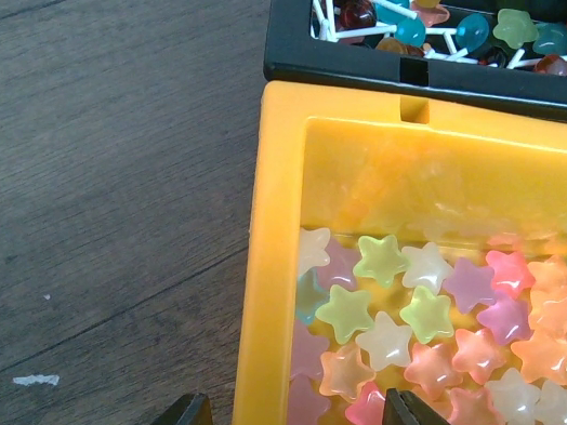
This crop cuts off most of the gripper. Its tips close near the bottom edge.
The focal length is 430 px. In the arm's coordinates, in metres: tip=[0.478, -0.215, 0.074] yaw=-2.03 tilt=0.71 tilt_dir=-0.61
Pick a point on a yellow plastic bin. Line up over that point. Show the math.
Yellow plastic bin: at (354, 162)
Spot straight below the gripper: (279, 404)
Offset right in the picture ≈ 0.016 m
Offset up in the picture ≈ 0.065 m
Picture right, in the arm's axes = (cos(yaw), sin(yaw)) = (cos(-2.03), sin(-2.03)) = (-0.443, -0.896)
Picture up, in the arm's axes = (-sin(yaw), cos(yaw)) = (0.896, -0.443)
Move = offset right * picture right + offset up * picture up = 0.016 * (-0.443, -0.896) + 0.065 * (0.896, -0.443) = (0.051, -0.043) m
Target = tip + move = (0.478, -0.215) + (0.051, -0.043) = (0.529, -0.258) m
Length of the move = sqrt(0.051^2 + (-0.043)^2) = 0.067 m
Lined up before the move (within 0.02 m)? 0.067 >= 0.02, so no
